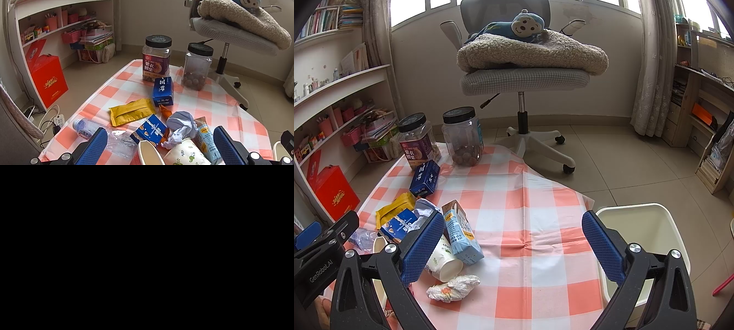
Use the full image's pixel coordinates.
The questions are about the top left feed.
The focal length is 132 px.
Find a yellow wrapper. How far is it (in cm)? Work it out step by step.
Pixel: (131, 111)
Edge pixels: (109, 118), (153, 105)
Apparent size = √((153 - 109)² + (118 - 105)²) = 46 px
Actual size ≈ 13.4 cm
Distance from the camera = focal length · actual size / apparent size = 132 · 13.4 / 46 = 38.5 cm
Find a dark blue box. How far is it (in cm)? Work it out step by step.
Pixel: (163, 91)
Edge pixels: (152, 91), (172, 91)
Apparent size = 172 - 152 = 20 px
Actual size ≈ 6.2 cm
Distance from the camera = focal length · actual size / apparent size = 132 · 6.2 / 20 = 40.9 cm
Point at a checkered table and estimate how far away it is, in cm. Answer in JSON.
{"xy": [206, 100], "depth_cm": 44.3}
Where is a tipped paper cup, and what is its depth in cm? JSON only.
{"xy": [188, 160], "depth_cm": 22.8}
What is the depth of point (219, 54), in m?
1.227
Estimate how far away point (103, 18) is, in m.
1.170
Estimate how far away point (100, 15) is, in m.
1.152
